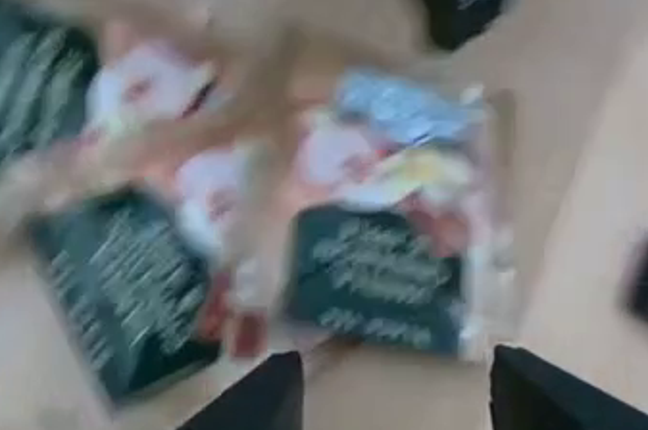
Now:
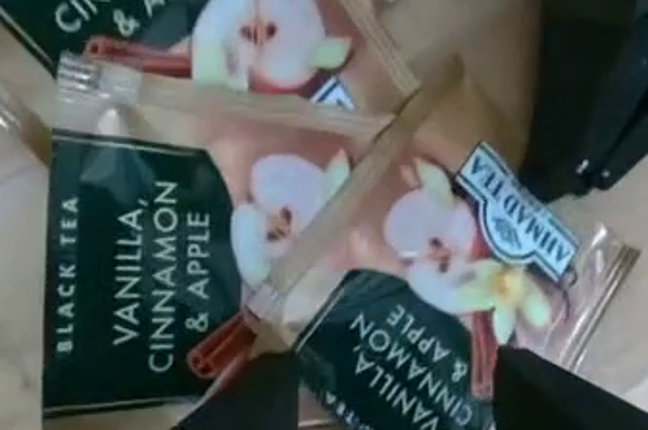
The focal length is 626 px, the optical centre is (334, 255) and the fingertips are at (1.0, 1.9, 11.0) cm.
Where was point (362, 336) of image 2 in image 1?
[327, 259]
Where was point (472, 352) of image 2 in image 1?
[420, 226]
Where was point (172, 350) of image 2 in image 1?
[181, 326]
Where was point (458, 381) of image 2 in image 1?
[419, 255]
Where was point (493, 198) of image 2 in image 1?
[374, 106]
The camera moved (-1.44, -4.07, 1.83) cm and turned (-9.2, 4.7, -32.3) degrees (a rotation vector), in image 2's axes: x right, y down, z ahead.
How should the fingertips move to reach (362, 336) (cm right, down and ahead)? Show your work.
In image 1: (327, 259)
Lens distortion: small
Without the rotation = (327, 259) rotated by (9.2, -4.7, 32.3) degrees = (305, 144)
Parallax in y = 144 − 336 = -192 px
Pixels from centre = 144 − 255 = -111 px
Depth = (focal length × move down − pixels from centre × move ahead) / parallax = (626 × (-4.07) − (-111) × 1.83) / (-192) = (-2547.82 − (-203.13)) / (-192) = -2344.69 / (-192) = 12.2 cm
Right of the camera = (x − centre x) × depth / focal length = (362 − 334) × 12.2 / 626 = 0.5 cm
Down from the camera = (y − centre y) × depth / focal length = (336 − 255) × 12.2 / 626 = 1.6 cm
From the fingertips = (right, down, depth) − fingertips = (0.5, 1.6, 12.2) − (1.0, 1.9, 11.0) = (-0.5, -0.3, 1.2) cm
If I closed now, would that point be between the fingertips? maybe
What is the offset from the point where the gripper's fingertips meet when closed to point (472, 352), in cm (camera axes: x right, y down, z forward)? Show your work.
In image 1: (420, 226)
Lens distortion: small
Without the rotation = (420, 226) rotated by (9.2, -4.7, 32.3) degrees = (401, 167)
Parallax in y = 167 − 352 = -185 px
Pixels from centre = 167 − 255 = -88 px
Depth = (focal length × move down − pixels from centre × move ahead) / parallax = (626 × (-4.07) − (-88) × 1.83) / (-185) = (-2547.82 − (-161.04)) / (-185) = -2386.78 / (-185) = 12.9 cm
Right of the camera = (x − centre x) × depth / focal length = (472 − 334) × 12.9 / 626 = 2.8 cm
Down from the camera = (y − centre y) × depth / focal length = (352 − 255) × 12.9 / 626 = 2.0 cm
From the fingertips = (right, down, depth) − fingertips = (2.8, 2.0, 12.9) − (1.0, 1.9, 11.0) = (1.8, 0.1, 1.9) cm
If I closed now, would that point be between the fingertips? no
